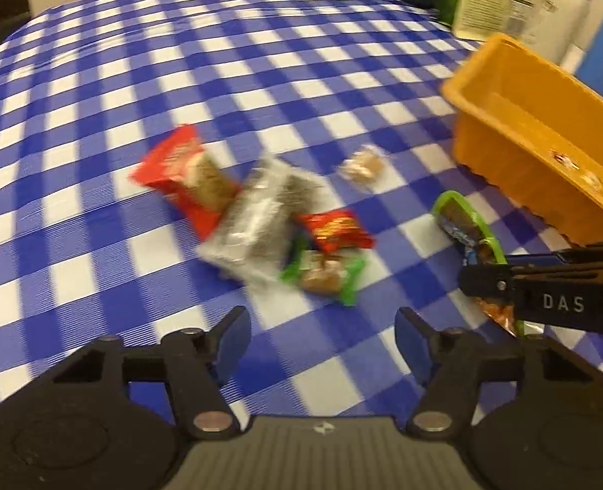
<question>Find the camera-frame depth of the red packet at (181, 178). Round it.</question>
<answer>20 centimetres</answer>
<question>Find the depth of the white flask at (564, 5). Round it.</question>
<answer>33 centimetres</answer>
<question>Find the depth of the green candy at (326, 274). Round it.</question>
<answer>21 centimetres</answer>
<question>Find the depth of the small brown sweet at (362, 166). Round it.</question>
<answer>26 centimetres</answer>
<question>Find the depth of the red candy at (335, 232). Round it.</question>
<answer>22 centimetres</answer>
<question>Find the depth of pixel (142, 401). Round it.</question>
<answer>16 centimetres</answer>
